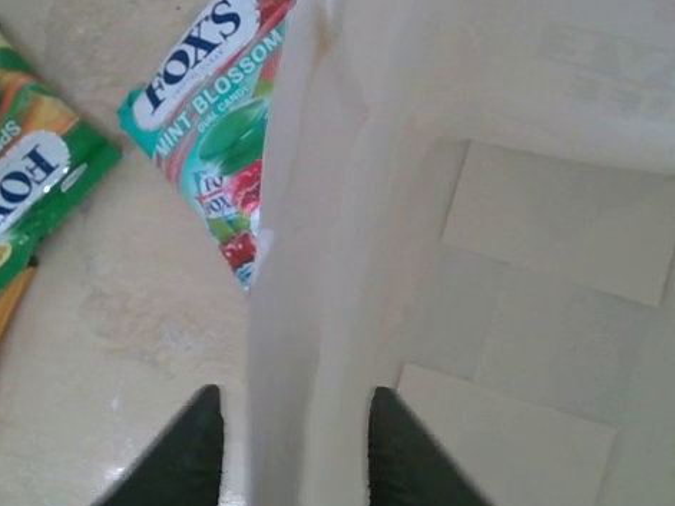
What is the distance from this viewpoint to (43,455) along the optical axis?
1.192ft

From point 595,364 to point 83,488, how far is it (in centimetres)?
31.4

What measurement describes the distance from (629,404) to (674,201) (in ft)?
0.341

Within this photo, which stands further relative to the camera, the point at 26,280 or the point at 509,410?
the point at 26,280

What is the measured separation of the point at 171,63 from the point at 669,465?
0.331 m

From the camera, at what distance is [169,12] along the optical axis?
0.348 metres

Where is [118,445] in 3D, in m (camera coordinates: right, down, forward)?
(-0.139, 0.121, 0.352)

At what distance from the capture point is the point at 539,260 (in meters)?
0.305

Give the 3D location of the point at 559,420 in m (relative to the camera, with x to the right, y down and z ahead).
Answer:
(0.113, 0.086, 0.303)

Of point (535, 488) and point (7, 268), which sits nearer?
point (535, 488)

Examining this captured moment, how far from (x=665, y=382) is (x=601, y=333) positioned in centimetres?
3.6

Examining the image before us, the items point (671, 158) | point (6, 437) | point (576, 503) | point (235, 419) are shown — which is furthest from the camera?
point (6, 437)

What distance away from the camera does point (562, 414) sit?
30.2 centimetres

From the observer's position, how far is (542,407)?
0.998 feet

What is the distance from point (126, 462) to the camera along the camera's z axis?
35.0 centimetres

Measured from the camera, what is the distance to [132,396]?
351mm

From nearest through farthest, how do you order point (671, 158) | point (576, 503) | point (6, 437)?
point (671, 158), point (576, 503), point (6, 437)

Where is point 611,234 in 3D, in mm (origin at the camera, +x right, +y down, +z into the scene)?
(139, -10, 298)

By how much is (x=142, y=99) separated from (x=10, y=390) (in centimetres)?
21.8

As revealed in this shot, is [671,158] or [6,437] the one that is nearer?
[671,158]

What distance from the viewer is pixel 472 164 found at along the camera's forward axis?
0.309m

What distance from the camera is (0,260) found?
34.3 centimetres

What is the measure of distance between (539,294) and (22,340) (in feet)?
1.070
